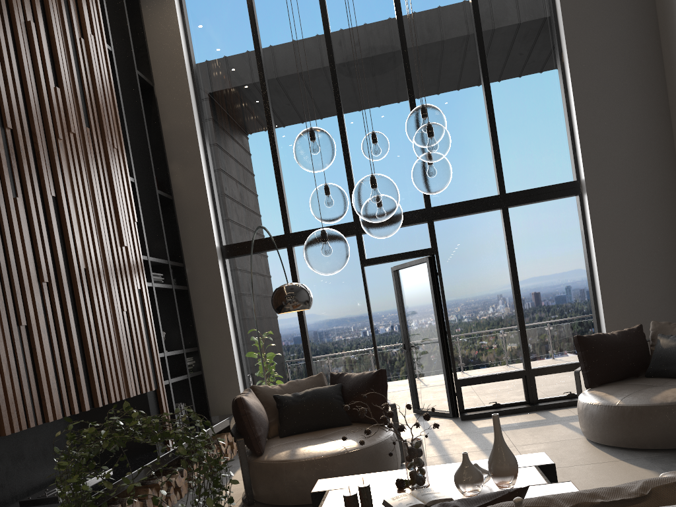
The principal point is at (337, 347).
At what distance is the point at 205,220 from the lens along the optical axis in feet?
22.9

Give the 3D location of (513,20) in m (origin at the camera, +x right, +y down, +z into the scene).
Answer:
(2.01, -3.75, 6.61)

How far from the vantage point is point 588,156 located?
20.8ft

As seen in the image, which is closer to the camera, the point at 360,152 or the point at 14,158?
the point at 14,158

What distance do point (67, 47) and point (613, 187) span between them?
5539mm

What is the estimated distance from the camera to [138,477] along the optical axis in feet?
15.0

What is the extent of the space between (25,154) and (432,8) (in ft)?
16.3

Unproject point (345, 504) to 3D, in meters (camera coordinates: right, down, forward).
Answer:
(0.04, 0.81, 3.00)

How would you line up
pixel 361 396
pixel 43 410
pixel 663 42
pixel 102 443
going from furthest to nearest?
pixel 663 42
pixel 361 396
pixel 43 410
pixel 102 443

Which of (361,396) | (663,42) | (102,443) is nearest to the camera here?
(102,443)

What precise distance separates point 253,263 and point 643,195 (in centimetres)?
452

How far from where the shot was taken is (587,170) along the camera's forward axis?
636cm

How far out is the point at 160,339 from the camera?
6.09m

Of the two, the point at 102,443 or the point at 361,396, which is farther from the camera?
the point at 361,396

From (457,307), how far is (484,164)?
170cm

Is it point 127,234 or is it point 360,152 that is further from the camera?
point 360,152

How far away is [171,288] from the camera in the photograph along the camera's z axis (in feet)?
21.5

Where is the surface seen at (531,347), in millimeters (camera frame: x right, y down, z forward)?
(2286, 0, 6818)

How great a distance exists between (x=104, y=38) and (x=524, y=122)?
453 centimetres

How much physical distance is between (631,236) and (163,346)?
17.1ft

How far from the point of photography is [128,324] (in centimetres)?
513

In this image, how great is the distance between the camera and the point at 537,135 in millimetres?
6657

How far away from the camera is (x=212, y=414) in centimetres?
711
